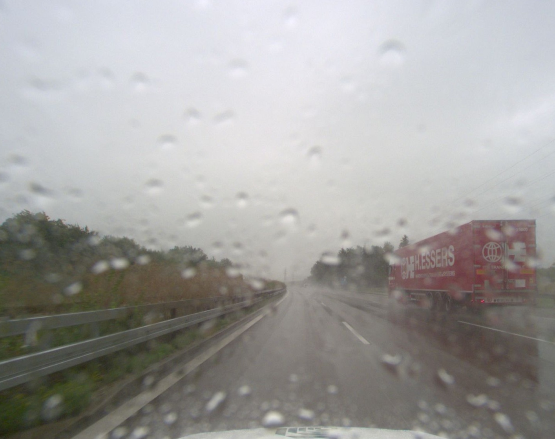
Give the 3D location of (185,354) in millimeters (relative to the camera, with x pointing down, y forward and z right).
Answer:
(2952, 8171, -2032)

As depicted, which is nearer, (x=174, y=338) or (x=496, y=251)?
(x=174, y=338)

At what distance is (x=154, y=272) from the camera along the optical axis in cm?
1148

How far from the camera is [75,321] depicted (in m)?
7.06

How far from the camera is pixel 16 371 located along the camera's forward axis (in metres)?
4.25

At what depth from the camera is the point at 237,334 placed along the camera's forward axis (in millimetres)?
11897

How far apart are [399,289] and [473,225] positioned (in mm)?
14000

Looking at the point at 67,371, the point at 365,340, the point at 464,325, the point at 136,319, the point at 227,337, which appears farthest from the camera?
the point at 464,325

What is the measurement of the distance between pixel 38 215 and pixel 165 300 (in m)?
41.6

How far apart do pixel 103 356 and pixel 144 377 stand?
1.18 metres

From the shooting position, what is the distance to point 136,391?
18.3 ft

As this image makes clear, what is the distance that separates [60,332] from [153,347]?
1.75m

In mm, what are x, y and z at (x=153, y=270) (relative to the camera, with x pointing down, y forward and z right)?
(1528, 11293, -3593)

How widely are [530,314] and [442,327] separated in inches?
125

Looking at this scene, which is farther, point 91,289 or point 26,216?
point 26,216

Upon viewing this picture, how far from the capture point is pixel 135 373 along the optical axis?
20.4 ft

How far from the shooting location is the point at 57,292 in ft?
24.2

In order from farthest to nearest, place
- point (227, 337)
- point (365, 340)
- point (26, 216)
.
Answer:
1. point (26, 216)
2. point (227, 337)
3. point (365, 340)

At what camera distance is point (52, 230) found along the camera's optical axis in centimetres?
4644

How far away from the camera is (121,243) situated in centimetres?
6382

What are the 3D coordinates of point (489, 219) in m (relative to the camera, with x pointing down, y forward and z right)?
(0.02, 14.18, 8.08)

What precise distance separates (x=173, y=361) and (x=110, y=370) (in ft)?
4.56
